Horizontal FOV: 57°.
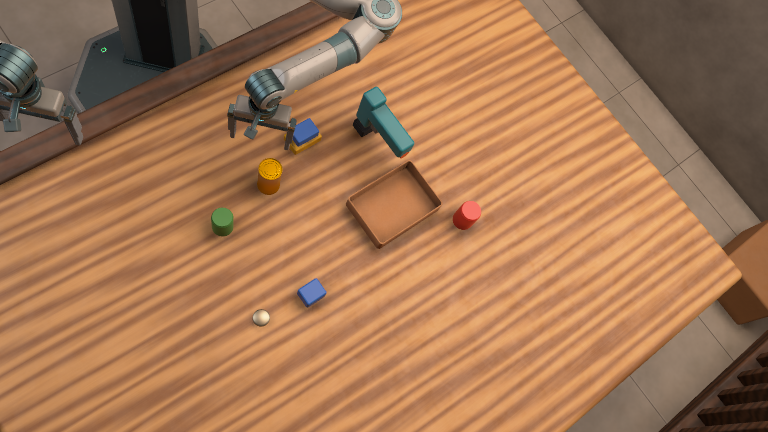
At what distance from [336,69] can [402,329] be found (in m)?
0.698

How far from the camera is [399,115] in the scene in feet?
6.811

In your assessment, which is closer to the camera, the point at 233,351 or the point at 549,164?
the point at 233,351

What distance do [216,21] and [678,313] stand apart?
6.831ft

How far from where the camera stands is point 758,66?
108.10 inches

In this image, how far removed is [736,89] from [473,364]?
71.34 inches

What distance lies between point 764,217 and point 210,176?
2.456 meters

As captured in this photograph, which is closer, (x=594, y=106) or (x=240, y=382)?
(x=240, y=382)

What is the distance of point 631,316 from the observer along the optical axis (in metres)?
2.010

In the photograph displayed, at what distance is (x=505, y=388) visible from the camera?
6.126 feet

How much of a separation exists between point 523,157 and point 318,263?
0.703m

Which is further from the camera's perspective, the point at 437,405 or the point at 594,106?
the point at 594,106

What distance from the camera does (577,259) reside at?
2036 mm

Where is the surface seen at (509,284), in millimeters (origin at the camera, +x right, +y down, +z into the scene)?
(349, 191, 1968)

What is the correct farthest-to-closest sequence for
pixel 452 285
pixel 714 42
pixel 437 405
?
pixel 714 42 > pixel 452 285 > pixel 437 405

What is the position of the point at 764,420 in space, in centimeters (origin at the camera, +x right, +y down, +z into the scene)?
(112.5, 60.5, 209.1)

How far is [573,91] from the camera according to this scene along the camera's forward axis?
2229 millimetres

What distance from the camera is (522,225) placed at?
2.037 meters

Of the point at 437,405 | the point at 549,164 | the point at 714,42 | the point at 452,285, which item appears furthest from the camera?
the point at 714,42

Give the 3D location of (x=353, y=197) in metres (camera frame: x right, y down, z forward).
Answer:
(-0.083, -0.051, 1.933)

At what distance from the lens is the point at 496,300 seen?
194.4cm

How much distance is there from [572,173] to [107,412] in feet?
4.693

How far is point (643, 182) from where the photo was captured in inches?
85.37
